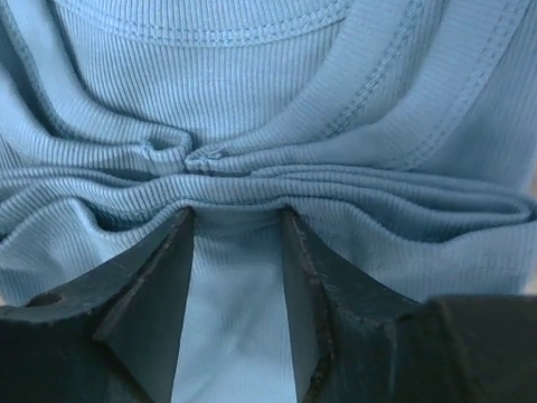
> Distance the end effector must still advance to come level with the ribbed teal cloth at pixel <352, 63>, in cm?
2 cm.
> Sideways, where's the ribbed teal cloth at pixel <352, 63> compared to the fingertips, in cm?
3 cm to the right.
